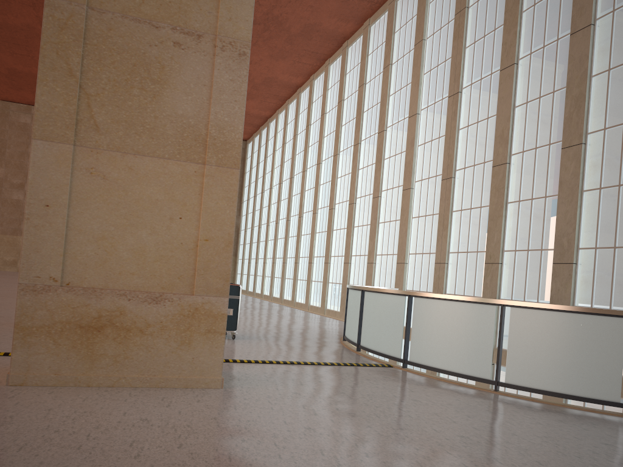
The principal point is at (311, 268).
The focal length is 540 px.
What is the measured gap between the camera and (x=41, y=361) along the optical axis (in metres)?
7.75

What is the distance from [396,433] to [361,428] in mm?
451

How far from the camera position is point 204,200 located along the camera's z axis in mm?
8485

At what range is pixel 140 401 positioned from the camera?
7.37 meters

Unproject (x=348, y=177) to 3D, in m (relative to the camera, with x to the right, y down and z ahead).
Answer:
(2.27, -5.55, 32.64)

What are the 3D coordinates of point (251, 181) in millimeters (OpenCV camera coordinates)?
(-6604, -9623, 59332)

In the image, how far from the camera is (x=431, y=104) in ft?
79.5

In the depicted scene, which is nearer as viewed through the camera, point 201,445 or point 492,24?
point 201,445

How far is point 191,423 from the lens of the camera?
6508 mm

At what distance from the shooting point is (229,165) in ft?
28.3

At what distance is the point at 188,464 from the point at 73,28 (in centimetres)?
644

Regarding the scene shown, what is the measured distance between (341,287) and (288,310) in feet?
13.3

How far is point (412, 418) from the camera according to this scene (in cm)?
771

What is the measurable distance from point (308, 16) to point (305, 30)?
184cm

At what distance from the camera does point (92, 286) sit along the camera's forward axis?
799 cm

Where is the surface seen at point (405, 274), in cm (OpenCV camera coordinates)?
(436, 27, 2498)

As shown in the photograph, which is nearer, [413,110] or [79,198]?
[79,198]

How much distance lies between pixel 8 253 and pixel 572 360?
191 feet

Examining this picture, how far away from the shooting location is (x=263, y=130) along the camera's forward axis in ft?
184

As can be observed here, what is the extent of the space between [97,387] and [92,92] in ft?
14.3

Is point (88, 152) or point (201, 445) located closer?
point (201, 445)

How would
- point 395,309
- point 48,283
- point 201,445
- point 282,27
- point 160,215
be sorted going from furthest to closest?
point 282,27 > point 395,309 > point 160,215 > point 48,283 > point 201,445

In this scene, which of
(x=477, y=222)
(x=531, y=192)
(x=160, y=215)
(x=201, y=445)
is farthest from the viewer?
(x=477, y=222)
